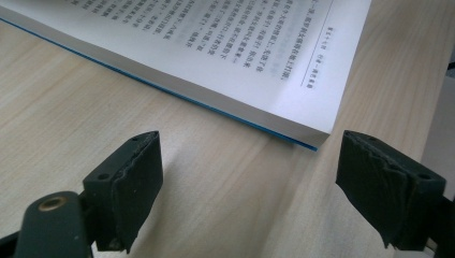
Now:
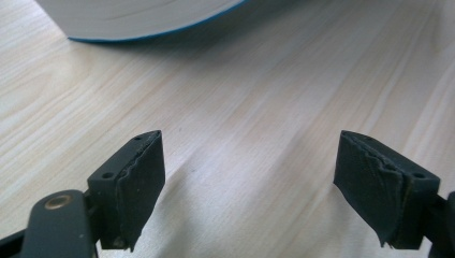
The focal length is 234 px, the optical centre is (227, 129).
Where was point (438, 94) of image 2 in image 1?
[353, 72]
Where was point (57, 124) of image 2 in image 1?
out of view
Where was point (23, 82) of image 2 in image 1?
out of view
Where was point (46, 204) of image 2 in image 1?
on the gripper
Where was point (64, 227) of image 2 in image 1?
on the gripper
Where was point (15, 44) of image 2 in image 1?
out of view
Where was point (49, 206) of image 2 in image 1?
on the gripper
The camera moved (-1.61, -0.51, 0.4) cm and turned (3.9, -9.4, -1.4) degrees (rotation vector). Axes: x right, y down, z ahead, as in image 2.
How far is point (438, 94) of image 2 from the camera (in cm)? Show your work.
Match in image 1: (353, 72)
Lens distortion: small
With the camera's turn undone = (353, 72) rotated by (-3.9, 9.4, 1.4) degrees = (407, 87)
Shift in x = 407 − 438 = -31 px
Pixels from centre = 407 − 227 = 180 px
Depth = (focal length × move right − pixels from centre × move ahead) ÷ shift = (234 × (-1.61) − 180 × 0.4) ÷ (-31) = (-376.74 − 72) ÷ (-31) = -448.74 ÷ (-31) = 14.5 cm
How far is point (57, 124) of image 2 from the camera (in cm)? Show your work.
Match in image 1: out of view, so can't triangulate
Depth ≈ 13.5 cm
